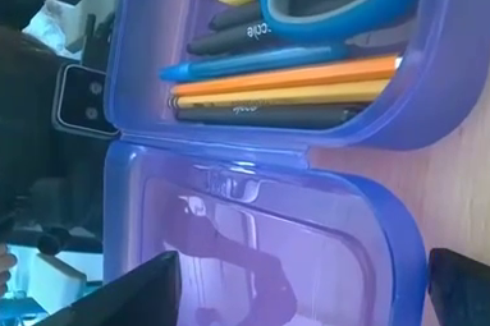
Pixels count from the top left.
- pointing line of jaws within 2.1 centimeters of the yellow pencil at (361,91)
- no
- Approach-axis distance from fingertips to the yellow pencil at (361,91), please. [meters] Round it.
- Approximately 0.03 meters.
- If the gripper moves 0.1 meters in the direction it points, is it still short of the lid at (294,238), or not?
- no
